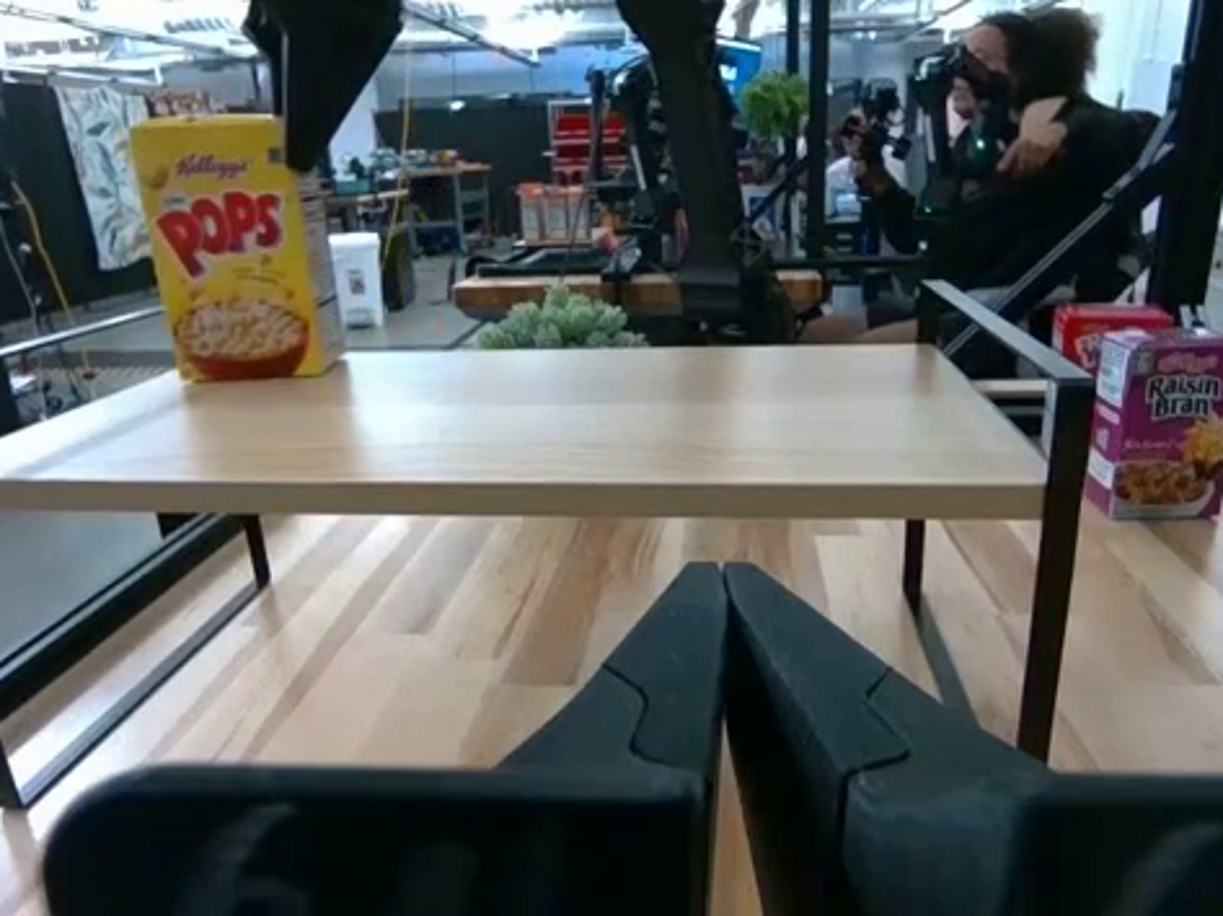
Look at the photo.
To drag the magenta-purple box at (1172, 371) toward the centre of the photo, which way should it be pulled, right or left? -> Left.
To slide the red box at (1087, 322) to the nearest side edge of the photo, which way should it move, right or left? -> Right.
